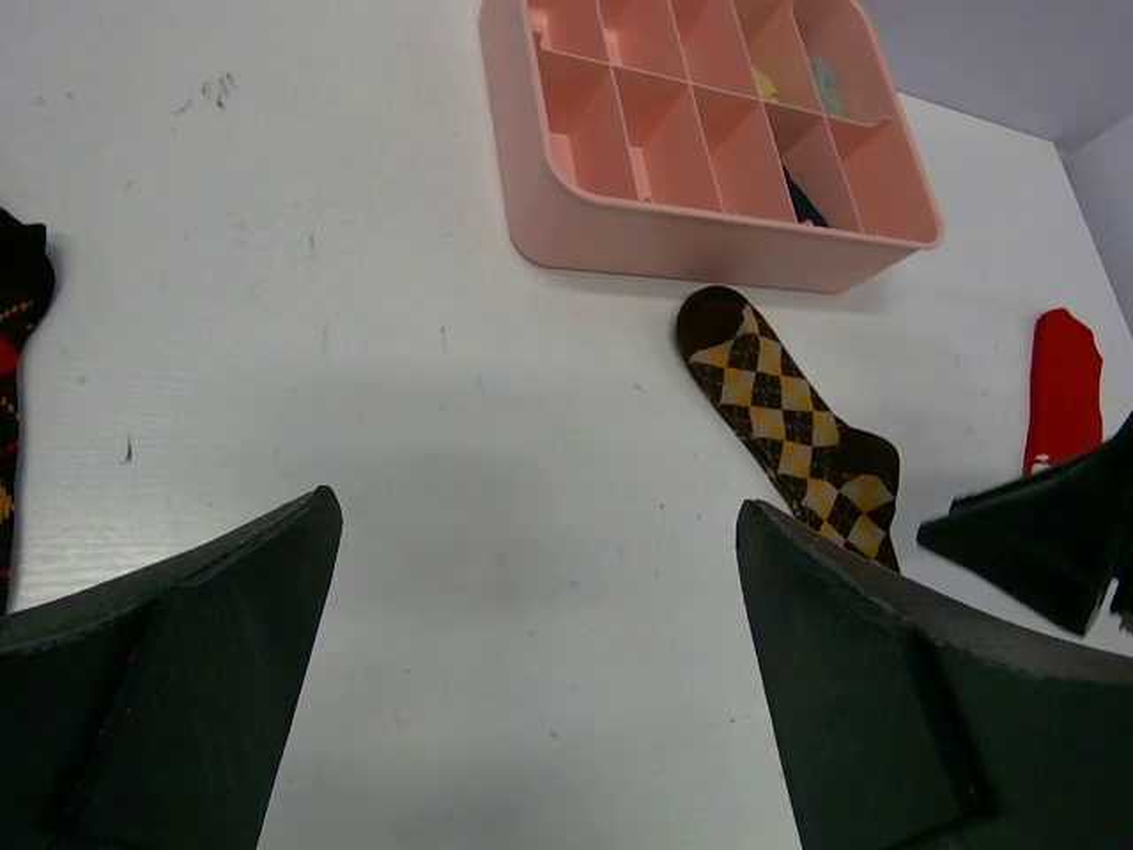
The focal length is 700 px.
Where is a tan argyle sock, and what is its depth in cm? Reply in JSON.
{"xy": [836, 473], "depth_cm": 45.9}
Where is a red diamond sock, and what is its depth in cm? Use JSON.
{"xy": [1068, 362], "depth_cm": 62.6}
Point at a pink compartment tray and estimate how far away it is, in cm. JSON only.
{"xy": [647, 151], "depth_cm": 48.7}
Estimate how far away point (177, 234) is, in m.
0.351
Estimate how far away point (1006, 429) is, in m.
0.572
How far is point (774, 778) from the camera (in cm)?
38.7
